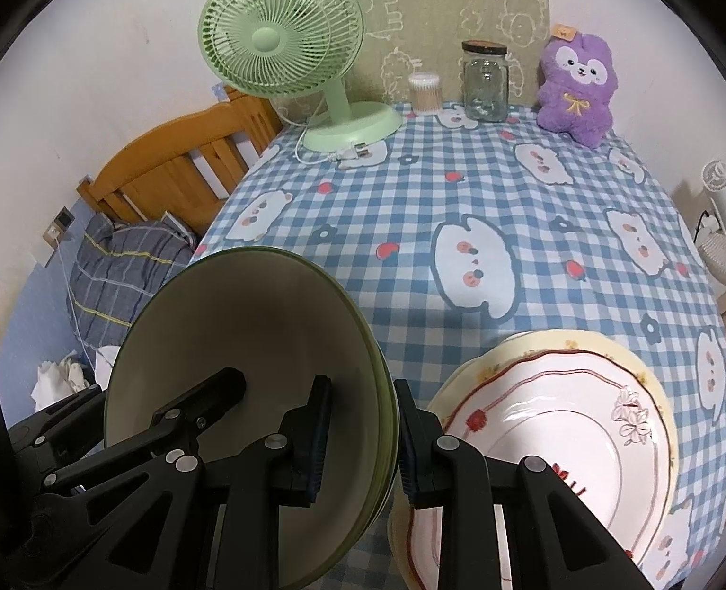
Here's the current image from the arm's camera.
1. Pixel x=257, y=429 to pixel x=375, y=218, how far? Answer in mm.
243
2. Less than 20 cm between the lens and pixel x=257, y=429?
Yes
